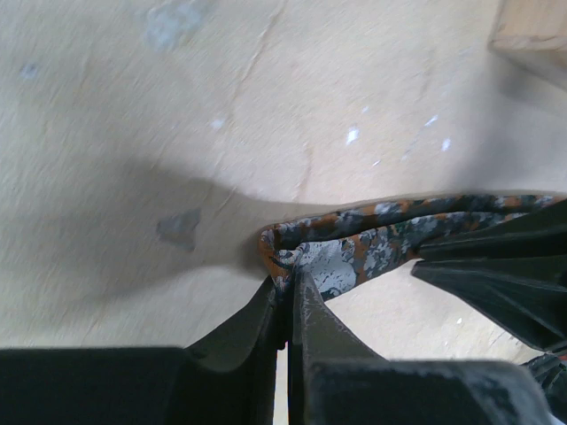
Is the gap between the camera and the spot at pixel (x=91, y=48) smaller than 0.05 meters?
no
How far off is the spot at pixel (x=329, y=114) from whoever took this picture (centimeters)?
Approximately 16.1 centimeters.
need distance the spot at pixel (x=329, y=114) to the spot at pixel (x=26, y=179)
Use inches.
Around 4.3 inches.
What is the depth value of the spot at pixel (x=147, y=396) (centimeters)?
The depth is 3.3 centimeters.
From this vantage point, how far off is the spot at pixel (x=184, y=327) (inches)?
About 6.4 inches.
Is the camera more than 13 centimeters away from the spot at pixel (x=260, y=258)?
yes
